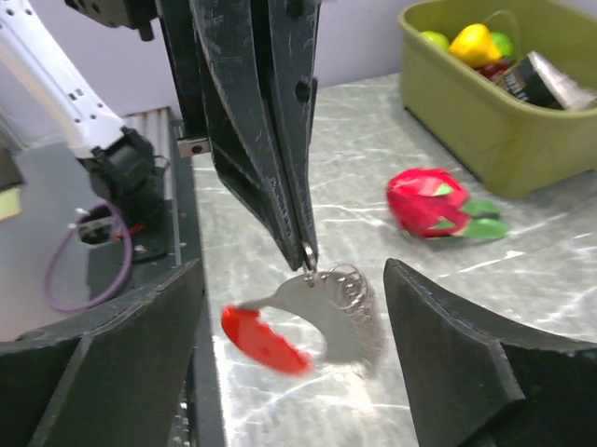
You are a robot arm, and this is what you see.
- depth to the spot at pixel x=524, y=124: 45.3 centimeters
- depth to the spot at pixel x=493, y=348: 6.3 centimeters
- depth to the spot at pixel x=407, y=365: 11.7 centimeters
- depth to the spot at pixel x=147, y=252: 53.1 centimeters
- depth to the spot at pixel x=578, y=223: 53.0 centimeters
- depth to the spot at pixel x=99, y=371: 7.5 centimeters
